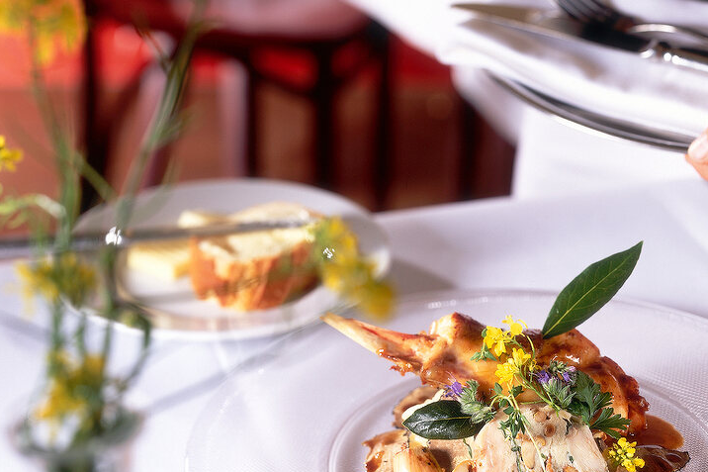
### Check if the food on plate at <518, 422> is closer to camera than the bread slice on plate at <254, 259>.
yes

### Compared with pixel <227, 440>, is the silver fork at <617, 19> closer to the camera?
no

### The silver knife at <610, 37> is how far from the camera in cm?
103.0 cm

